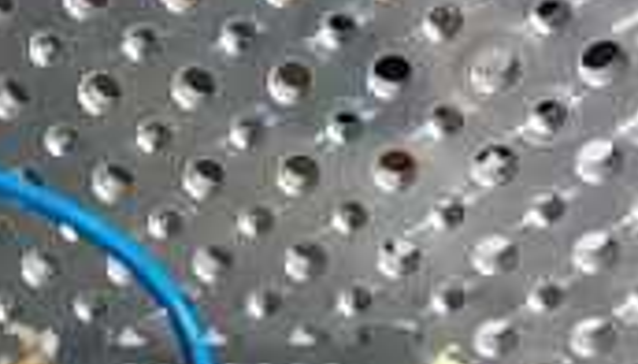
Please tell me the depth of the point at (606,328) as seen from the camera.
About 9.7 inches from the camera.

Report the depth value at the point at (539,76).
About 8.9 inches.

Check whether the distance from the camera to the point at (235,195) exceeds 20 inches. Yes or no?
no

